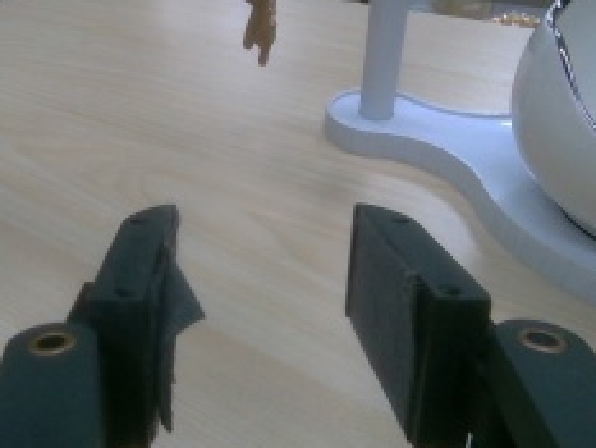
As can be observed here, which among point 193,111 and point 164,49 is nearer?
point 193,111

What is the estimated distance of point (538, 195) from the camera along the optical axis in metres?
0.269

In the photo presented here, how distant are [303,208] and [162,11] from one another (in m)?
0.333

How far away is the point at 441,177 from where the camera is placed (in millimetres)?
302

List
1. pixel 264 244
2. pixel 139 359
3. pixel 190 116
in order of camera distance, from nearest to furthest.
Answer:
pixel 139 359 < pixel 264 244 < pixel 190 116

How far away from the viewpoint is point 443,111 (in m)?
0.333

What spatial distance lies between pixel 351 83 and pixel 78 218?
217 millimetres

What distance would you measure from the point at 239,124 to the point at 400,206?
11.9 centimetres

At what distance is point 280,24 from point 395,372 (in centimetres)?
44.8

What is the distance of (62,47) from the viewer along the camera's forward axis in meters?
0.441

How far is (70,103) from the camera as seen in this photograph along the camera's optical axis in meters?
0.362

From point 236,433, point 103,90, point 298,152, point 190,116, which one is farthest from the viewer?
point 103,90

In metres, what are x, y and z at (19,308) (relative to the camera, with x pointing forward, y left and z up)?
(0.218, 0.116, -0.036)

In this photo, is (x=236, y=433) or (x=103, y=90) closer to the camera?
(x=236, y=433)

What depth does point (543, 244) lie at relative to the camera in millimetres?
244

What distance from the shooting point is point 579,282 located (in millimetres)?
237

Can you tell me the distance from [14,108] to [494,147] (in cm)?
30.1

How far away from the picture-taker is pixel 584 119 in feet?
0.670

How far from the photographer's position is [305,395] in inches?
7.74

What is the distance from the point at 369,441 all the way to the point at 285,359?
0.041m

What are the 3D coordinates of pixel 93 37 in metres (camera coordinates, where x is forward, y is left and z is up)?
(0.462, 0.178, 0.164)

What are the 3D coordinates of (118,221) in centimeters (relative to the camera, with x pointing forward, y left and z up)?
(26.6, 8.8, 0.1)

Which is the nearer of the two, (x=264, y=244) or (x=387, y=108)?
(x=264, y=244)
